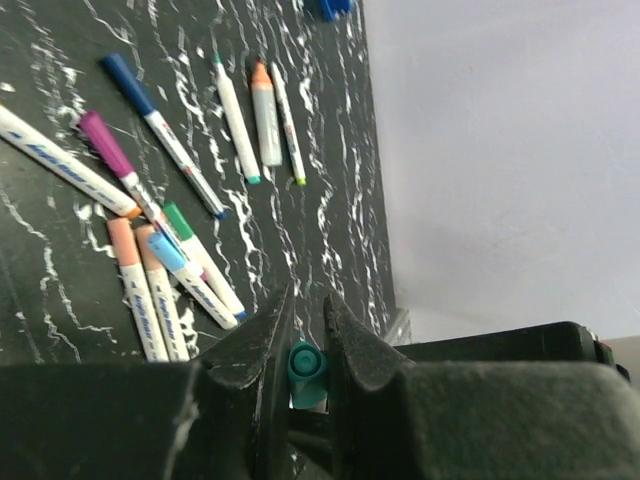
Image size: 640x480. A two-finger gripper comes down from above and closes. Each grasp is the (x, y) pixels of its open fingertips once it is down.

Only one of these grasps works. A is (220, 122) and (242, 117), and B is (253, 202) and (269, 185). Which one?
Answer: A

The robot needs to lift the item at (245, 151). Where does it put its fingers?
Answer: [[220, 138], [246, 117]]

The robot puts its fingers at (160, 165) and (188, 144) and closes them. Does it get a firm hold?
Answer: Yes

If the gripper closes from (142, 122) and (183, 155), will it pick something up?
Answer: No

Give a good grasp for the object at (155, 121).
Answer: [[158, 162], [181, 136]]

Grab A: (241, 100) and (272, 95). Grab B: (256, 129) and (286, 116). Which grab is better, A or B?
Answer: A

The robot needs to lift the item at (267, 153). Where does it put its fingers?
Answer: [[242, 120], [277, 113]]

